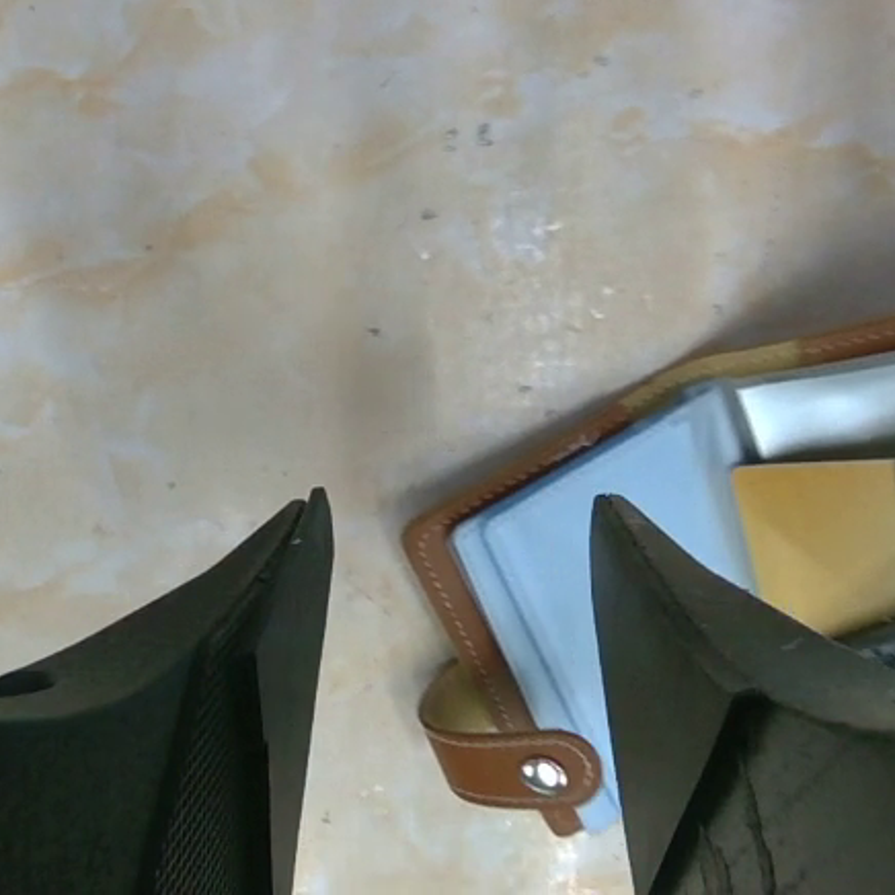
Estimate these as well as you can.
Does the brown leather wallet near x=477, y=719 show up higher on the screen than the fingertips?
No.
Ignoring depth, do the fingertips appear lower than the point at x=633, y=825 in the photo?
No.
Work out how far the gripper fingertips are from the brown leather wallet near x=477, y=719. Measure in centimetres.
About 7.7 cm.
